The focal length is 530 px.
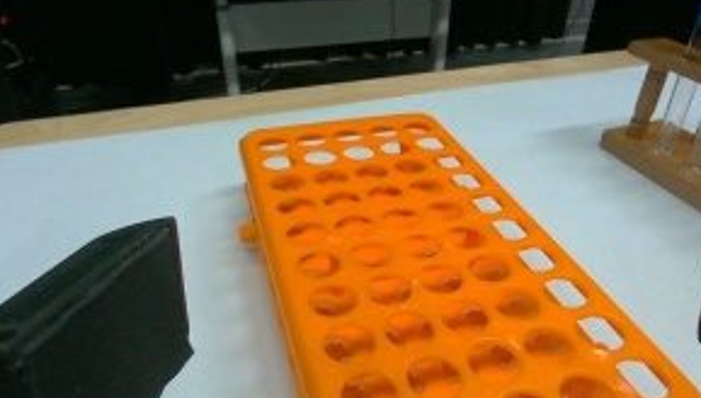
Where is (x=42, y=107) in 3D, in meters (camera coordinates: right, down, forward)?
(-0.948, -0.280, 1.715)

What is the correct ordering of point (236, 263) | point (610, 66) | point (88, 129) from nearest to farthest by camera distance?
point (236, 263) → point (88, 129) → point (610, 66)

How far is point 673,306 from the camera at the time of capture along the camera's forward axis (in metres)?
0.264

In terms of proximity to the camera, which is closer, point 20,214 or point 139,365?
point 139,365

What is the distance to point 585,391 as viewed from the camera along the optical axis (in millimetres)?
171

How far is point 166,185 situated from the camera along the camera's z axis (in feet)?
1.192

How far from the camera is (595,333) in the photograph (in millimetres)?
196

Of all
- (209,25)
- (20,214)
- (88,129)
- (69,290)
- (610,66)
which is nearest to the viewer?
(69,290)

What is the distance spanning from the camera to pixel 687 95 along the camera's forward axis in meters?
0.349

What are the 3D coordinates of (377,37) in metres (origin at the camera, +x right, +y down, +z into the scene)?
(0.099, -0.574, 1.899)

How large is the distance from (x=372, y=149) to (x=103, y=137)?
23.2 cm

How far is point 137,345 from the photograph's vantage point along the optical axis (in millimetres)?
74

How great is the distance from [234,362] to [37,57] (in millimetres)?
1844

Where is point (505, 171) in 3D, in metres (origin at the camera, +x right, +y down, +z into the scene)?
(0.115, -0.021, 0.383)

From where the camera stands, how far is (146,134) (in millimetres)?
427

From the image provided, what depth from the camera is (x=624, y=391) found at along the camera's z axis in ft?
0.537

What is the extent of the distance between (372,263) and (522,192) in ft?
0.574

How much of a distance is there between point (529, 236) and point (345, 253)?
0.279ft

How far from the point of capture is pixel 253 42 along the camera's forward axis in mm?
1767

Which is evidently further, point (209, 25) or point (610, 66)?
point (209, 25)

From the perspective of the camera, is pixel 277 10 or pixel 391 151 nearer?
pixel 391 151

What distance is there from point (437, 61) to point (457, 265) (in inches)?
72.58

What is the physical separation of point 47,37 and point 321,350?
200.6 centimetres
